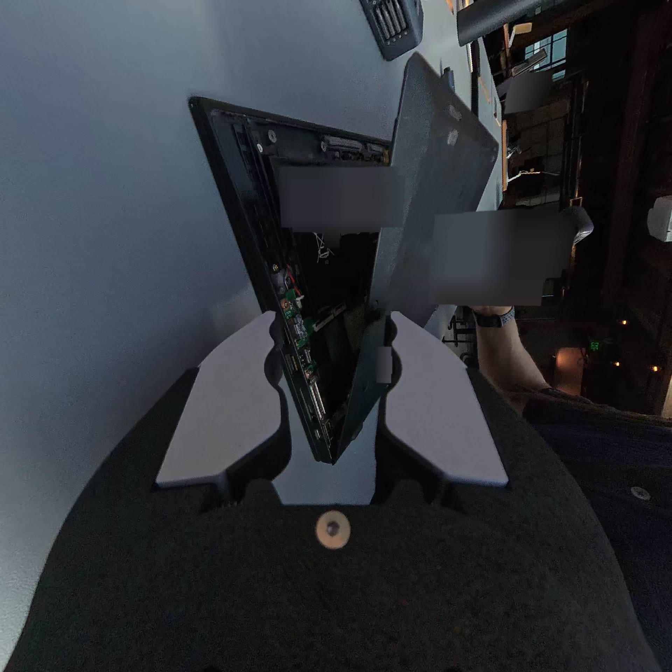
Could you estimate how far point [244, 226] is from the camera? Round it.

0.14m

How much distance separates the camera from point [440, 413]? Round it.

0.08m

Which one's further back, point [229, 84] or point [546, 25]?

Point [546, 25]

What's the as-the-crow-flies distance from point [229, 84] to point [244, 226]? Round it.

0.07m

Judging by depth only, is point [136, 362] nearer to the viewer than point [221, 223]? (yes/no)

Yes

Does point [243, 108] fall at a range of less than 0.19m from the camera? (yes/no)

Yes

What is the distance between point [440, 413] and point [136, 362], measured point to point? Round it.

0.11m

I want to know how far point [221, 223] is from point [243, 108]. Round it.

0.06m

